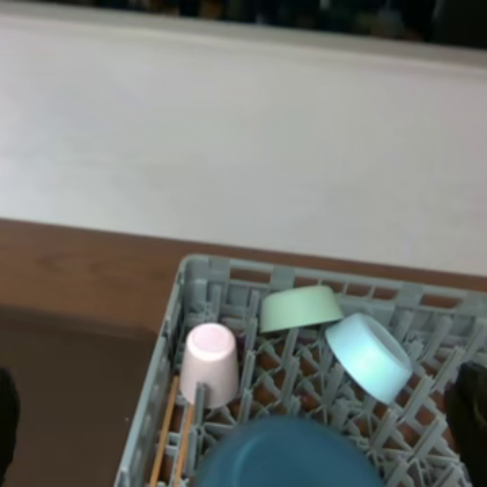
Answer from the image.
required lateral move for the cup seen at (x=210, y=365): left
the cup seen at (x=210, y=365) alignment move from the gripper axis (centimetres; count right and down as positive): (-2.0, 26.2)
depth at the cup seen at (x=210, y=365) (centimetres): 49.6
